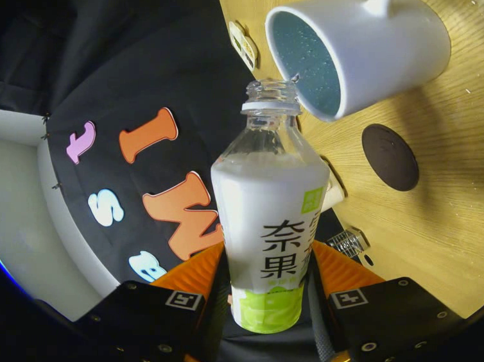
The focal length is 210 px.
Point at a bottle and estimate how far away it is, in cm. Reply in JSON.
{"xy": [269, 222], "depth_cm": 8.6}
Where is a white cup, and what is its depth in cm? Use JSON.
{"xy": [365, 49], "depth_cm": 6.3}
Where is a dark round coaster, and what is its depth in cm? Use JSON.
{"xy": [389, 157], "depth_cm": 21.6}
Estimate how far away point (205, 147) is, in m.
0.755
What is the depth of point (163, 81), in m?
0.792
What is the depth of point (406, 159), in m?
0.187
